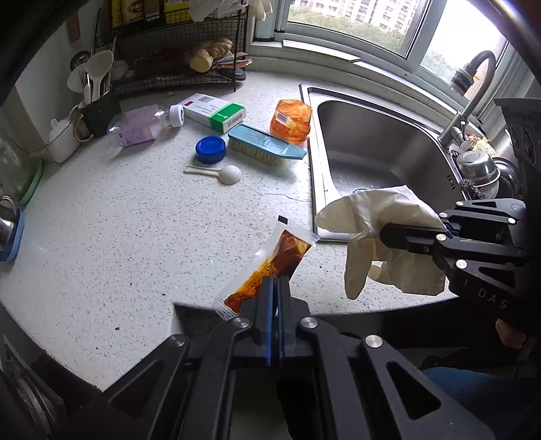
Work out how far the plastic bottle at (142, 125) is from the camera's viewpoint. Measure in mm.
I'd say 263 mm.

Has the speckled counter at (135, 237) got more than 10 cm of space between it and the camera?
Yes.

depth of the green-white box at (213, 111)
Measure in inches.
12.1 in.

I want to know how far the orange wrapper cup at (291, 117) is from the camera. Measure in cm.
26.9 cm from the camera.

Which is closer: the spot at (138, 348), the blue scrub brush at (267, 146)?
the spot at (138, 348)

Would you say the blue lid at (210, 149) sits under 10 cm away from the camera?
No.

